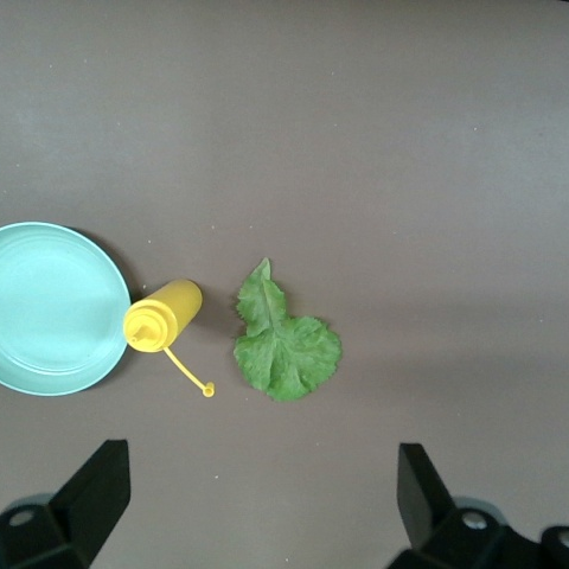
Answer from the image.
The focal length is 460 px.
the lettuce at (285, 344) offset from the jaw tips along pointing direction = 0.37 meters
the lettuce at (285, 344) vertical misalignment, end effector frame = 0.05 meters down
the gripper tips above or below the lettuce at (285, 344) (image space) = below
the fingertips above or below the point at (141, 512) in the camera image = above
